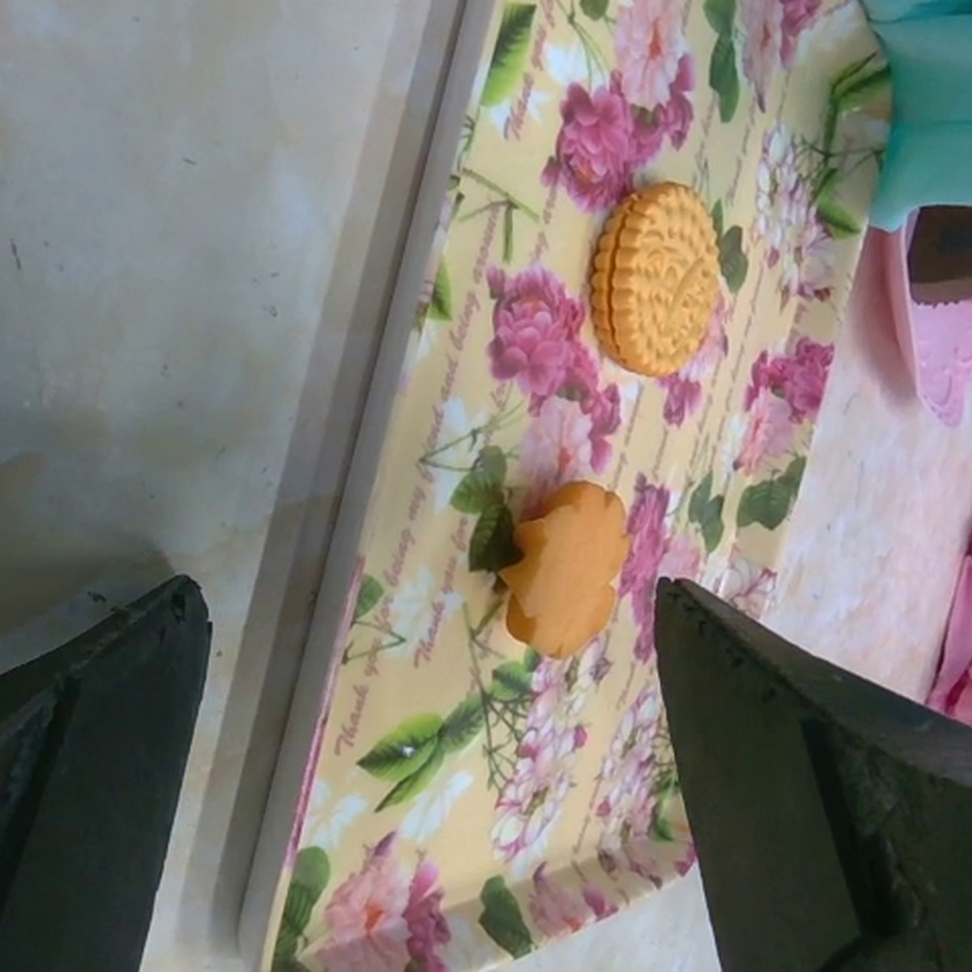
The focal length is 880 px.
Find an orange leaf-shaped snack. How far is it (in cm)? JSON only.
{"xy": [574, 545], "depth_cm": 20.7}
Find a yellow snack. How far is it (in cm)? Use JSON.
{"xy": [657, 252], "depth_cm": 21.3}
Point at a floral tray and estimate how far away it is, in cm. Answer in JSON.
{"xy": [476, 821], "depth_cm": 22.9}
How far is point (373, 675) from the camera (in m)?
0.189
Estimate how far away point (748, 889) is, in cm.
10.4
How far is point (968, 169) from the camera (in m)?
0.269
